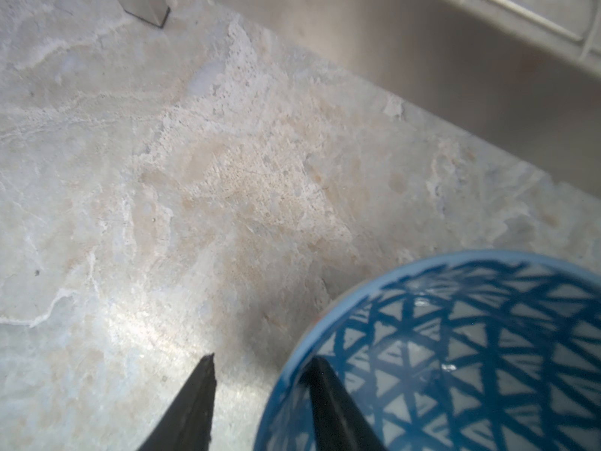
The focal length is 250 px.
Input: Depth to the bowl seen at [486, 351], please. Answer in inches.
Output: roughly 4 in
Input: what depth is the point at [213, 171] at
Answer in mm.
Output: roughly 114 mm
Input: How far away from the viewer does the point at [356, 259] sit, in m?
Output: roughly 0.12 m
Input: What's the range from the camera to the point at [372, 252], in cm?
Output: roughly 12 cm
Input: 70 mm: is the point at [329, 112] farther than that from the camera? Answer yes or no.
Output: yes
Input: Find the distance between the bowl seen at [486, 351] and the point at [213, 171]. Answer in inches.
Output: roughly 5 in
